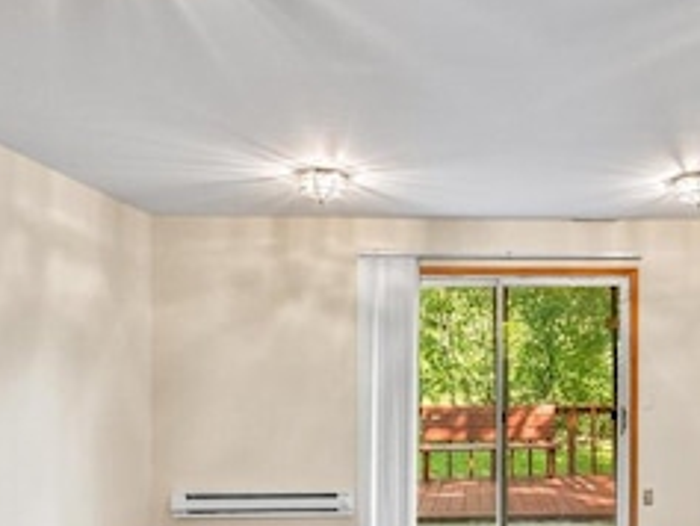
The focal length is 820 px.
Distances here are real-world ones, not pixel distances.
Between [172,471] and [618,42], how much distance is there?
4.11 m

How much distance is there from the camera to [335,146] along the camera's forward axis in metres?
3.81

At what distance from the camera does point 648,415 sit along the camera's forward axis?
519cm

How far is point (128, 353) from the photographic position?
529 centimetres

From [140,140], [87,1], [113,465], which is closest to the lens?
[87,1]

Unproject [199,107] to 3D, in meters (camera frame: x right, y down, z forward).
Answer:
(-0.54, -0.56, 3.38)

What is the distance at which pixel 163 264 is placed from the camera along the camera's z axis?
5700mm

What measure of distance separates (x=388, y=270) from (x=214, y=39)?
294 cm

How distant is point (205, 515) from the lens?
5390 mm

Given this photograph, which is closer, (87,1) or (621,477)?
(87,1)

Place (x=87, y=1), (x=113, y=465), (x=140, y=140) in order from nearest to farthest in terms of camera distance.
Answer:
1. (x=87, y=1)
2. (x=140, y=140)
3. (x=113, y=465)

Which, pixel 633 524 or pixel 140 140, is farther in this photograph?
pixel 633 524

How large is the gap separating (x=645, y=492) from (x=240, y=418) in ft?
9.00

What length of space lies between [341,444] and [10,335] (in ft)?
7.03

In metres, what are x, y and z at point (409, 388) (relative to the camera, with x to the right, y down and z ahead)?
(0.40, 0.84, 5.32)

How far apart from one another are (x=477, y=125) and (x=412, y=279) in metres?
2.18

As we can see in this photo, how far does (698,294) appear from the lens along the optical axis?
206 inches

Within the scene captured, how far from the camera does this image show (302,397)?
5476 mm

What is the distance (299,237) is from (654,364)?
2511 millimetres

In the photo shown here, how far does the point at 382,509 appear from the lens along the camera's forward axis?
5.23m

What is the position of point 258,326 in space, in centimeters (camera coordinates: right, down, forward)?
(-57, 45, 557)

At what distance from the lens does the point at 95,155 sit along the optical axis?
13.8 ft

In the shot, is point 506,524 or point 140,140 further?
point 506,524
